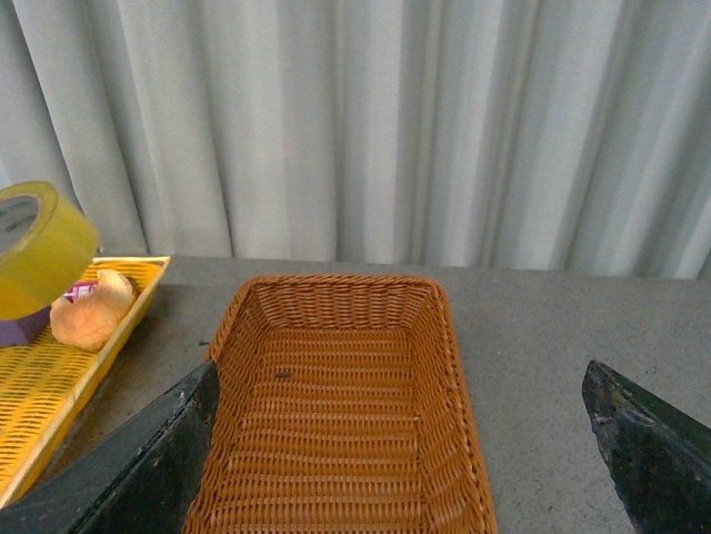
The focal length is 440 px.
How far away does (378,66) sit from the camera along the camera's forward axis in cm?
57.5

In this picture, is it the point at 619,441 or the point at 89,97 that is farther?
the point at 89,97

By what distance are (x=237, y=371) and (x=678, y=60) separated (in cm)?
63.8

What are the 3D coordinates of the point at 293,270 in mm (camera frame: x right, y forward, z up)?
(-98, 700, 2)

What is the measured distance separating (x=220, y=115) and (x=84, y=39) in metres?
0.186

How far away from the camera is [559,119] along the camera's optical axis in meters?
0.593

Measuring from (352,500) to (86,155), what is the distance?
0.583 m

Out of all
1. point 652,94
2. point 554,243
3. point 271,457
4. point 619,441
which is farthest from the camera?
point 554,243

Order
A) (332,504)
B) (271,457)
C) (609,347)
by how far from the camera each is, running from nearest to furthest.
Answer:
(332,504) → (271,457) → (609,347)

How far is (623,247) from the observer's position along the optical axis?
0.671m

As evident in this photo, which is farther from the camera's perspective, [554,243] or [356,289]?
[554,243]

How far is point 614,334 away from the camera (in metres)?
0.558

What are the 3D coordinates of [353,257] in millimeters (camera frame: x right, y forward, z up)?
(-4, 740, 25)

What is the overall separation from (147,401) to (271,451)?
161mm

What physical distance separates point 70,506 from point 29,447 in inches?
17.75

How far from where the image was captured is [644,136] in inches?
23.42

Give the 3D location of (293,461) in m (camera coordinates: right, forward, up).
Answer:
(-0.054, 0.385, -0.165)

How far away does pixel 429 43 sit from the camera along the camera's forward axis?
0.580 metres

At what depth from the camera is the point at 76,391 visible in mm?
406

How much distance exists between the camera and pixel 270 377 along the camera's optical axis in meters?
0.472

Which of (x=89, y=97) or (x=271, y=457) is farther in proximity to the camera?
(x=89, y=97)

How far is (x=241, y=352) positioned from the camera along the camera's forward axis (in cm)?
47.1

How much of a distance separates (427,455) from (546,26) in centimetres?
53.7
